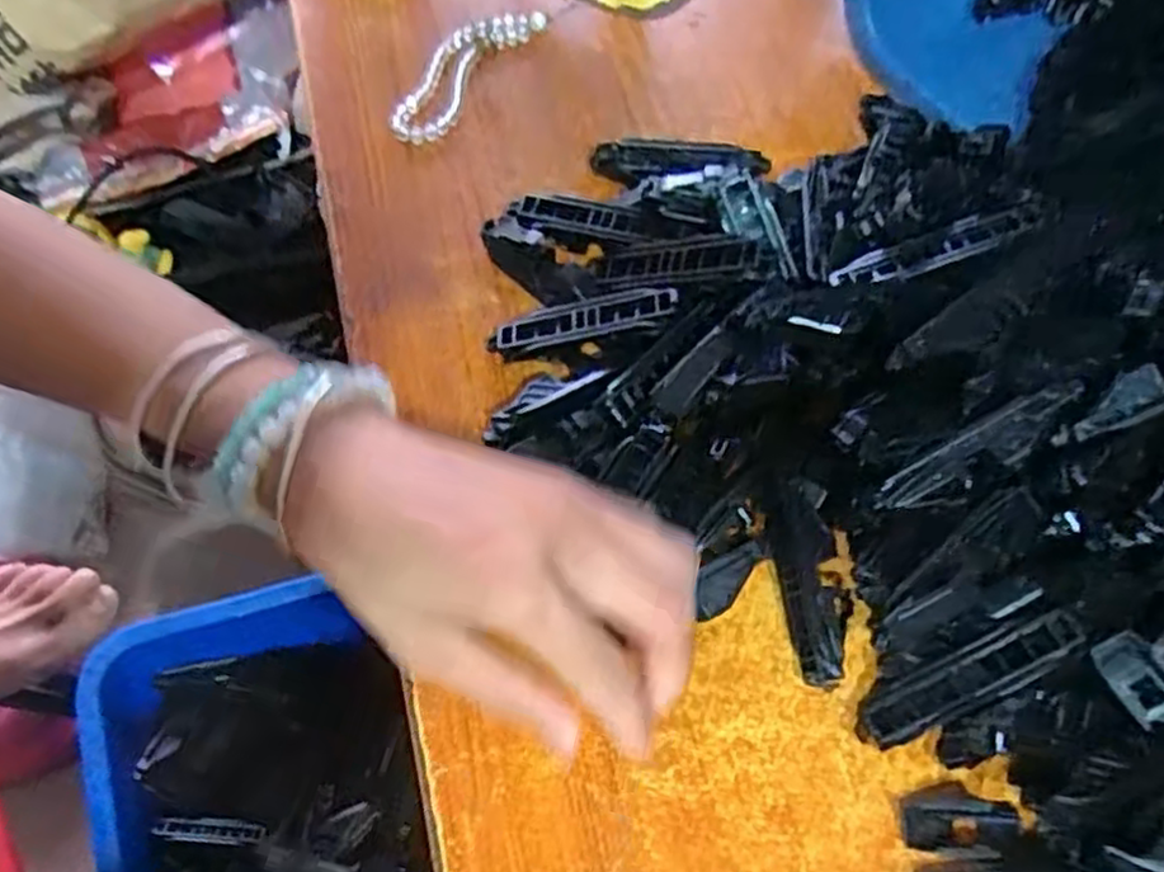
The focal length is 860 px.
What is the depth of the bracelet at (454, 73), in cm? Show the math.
Opposite edges: (538, 10), (411, 145)
Real size ≈ 9.3 cm
Size in pixels = √((538 − 411)² + (145 − 10)²) = 185 px
Distance from the camera = focal length × real size ÷ size in pixels = 860 × 9.3 ÷ 185 = 43.2 cm
